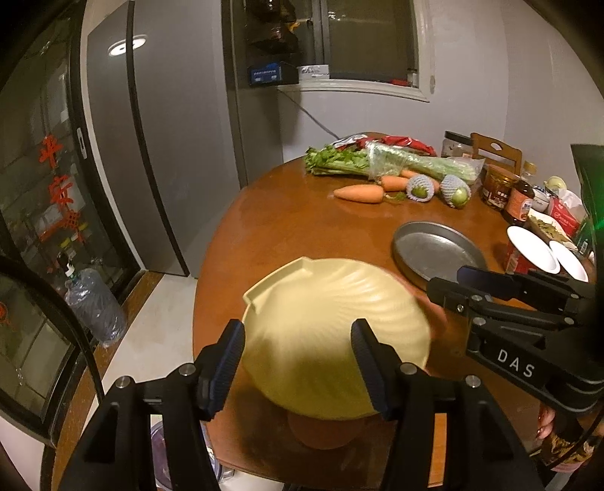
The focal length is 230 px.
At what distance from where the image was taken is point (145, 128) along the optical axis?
728 millimetres

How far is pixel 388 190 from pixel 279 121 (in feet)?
3.740

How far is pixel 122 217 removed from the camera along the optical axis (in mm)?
1117

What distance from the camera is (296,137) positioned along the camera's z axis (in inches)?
51.45

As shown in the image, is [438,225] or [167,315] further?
[167,315]

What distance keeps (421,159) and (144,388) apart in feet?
1.756

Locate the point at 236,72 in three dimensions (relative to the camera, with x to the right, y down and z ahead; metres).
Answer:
(-0.241, -0.733, 0.636)

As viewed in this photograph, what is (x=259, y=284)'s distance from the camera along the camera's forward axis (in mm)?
191

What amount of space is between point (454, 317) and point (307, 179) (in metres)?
0.403

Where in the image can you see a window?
(369, 41)

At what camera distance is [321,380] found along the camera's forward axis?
13.9 centimetres

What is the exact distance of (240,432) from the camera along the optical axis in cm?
13.3

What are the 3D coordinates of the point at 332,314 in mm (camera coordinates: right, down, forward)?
(26, 41, 184)

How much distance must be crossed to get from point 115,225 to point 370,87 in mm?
1806

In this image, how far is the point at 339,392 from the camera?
13.0 centimetres

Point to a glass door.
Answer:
[41, 181]

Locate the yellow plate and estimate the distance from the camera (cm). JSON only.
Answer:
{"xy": [328, 332], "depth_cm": 17.0}

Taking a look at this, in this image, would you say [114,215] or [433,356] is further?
[114,215]

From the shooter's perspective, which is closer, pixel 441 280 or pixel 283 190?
pixel 441 280

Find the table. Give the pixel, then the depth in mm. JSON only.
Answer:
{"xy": [287, 226], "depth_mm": 338}

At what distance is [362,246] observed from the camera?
298 millimetres

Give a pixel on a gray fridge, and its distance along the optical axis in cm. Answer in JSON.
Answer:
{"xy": [166, 143], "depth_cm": 77.4}
